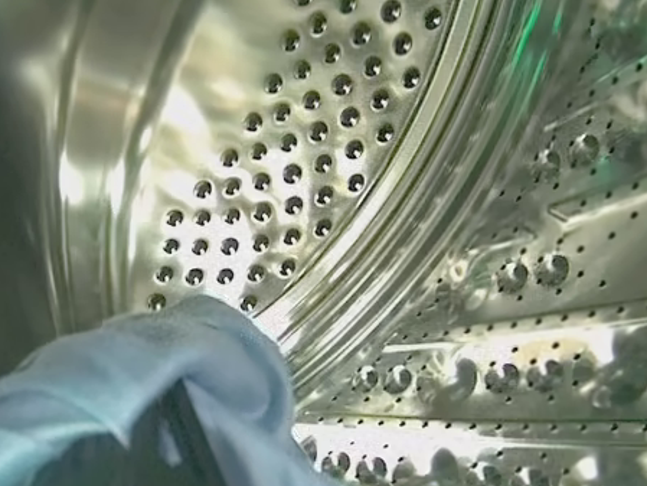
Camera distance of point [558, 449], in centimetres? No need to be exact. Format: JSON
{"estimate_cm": 28}
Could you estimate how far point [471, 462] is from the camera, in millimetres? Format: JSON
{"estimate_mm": 304}
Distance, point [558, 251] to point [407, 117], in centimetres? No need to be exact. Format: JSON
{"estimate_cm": 8}
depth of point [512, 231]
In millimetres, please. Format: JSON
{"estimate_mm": 327}
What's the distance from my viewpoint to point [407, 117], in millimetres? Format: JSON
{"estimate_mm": 333}
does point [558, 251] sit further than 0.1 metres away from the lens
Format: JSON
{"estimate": true}
